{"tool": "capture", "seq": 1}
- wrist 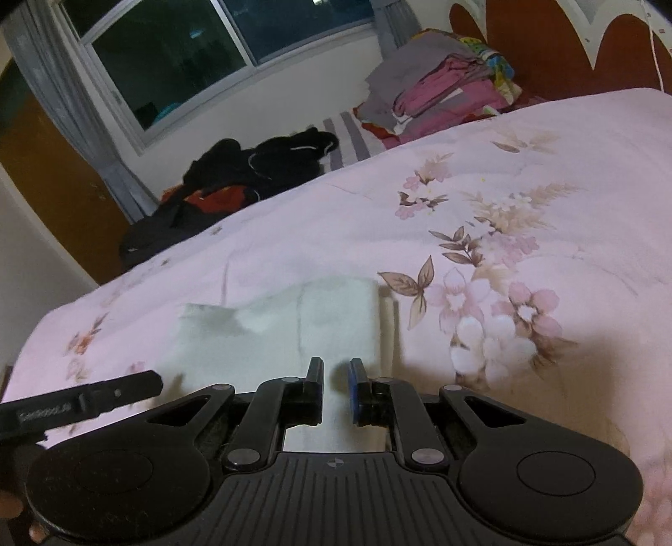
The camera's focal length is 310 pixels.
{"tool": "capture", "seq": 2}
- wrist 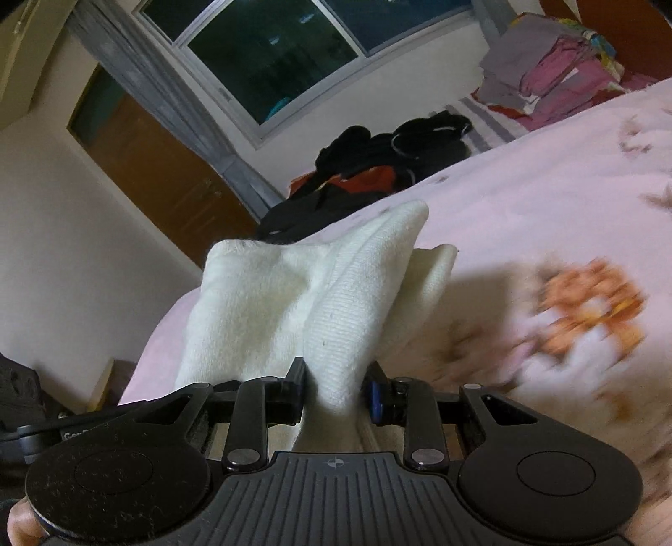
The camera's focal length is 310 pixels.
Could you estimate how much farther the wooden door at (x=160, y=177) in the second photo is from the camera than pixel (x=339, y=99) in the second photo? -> 428 mm
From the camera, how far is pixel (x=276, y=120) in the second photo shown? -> 1766 mm
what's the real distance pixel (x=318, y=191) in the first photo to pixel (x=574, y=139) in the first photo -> 352 mm
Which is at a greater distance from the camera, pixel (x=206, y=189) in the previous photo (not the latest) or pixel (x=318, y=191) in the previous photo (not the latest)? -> Pixel (x=206, y=189) in the previous photo (not the latest)
